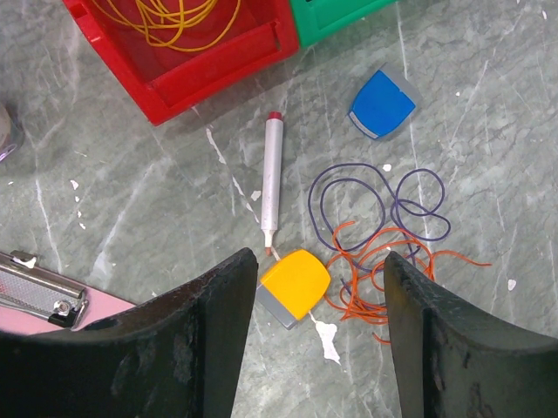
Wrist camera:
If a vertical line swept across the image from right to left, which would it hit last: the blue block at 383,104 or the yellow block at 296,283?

the yellow block

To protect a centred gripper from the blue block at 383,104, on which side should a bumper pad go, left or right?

right

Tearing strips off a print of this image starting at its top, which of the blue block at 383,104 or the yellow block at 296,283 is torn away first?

the blue block

